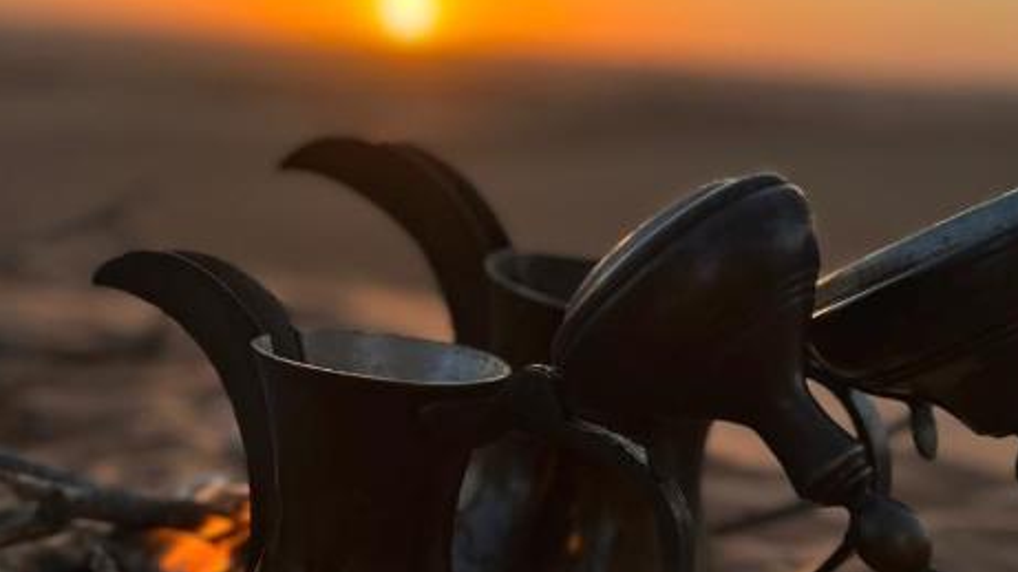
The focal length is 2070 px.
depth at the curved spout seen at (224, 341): 78.9 cm
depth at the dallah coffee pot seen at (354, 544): 76.5 cm
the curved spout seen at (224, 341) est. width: 3.5 cm
